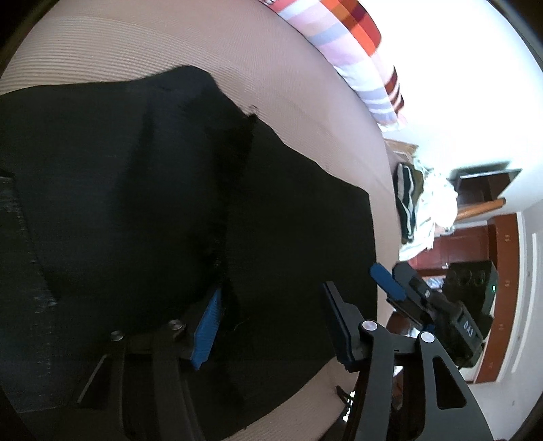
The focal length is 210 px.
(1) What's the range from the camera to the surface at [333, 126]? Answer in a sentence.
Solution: Judging by eye, the surface at [333, 126] is 0.299 m from the camera.
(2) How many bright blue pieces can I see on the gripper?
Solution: Two
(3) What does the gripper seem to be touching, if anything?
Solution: Black fabric
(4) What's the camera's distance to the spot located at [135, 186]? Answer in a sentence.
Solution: In this image, the depth of the spot located at [135, 186] is roughly 0.098 m.
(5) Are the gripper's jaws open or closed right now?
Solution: The gripper is open, with a wide gap between its jaws.
